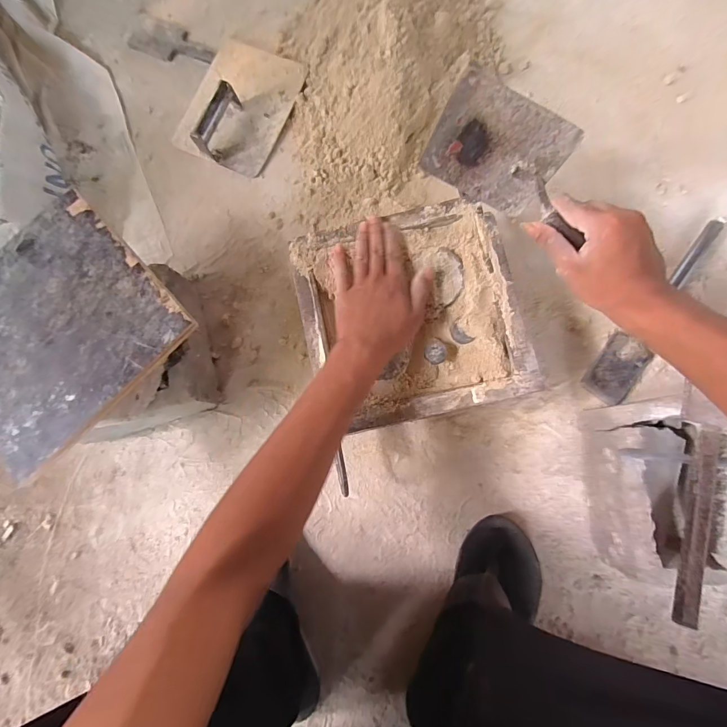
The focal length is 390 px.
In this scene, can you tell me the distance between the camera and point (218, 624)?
0.832ft

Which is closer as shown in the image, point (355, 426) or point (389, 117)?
point (355, 426)

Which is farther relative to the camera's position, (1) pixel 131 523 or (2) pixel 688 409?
(1) pixel 131 523

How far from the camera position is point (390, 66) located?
0.55 metres

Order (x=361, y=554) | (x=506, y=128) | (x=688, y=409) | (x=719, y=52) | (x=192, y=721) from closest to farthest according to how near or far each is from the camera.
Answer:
1. (x=192, y=721)
2. (x=506, y=128)
3. (x=688, y=409)
4. (x=361, y=554)
5. (x=719, y=52)

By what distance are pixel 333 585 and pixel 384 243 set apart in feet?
1.49

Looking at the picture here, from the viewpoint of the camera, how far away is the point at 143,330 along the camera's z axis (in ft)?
1.40

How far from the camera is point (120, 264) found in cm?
44.2

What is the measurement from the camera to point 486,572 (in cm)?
48.2

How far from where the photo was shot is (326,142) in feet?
2.00

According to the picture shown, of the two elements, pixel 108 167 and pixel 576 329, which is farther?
pixel 108 167

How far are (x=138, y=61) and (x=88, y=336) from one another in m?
0.56

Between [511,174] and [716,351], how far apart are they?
0.26 m

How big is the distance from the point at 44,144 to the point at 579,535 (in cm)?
97.9

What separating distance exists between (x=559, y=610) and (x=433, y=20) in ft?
2.75

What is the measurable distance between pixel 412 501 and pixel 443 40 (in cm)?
67.0

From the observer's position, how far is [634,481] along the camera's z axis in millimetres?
437

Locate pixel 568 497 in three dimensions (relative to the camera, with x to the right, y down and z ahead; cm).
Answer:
(28.0, 18.2, 53.1)

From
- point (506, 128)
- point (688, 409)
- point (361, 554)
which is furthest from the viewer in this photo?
point (361, 554)

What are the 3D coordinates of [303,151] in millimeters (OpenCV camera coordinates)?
(-95, -336, 620)

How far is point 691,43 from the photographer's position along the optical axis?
0.61m

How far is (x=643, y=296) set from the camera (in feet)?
1.06

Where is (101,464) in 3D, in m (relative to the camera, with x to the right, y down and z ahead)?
(-0.389, 0.149, 0.579)
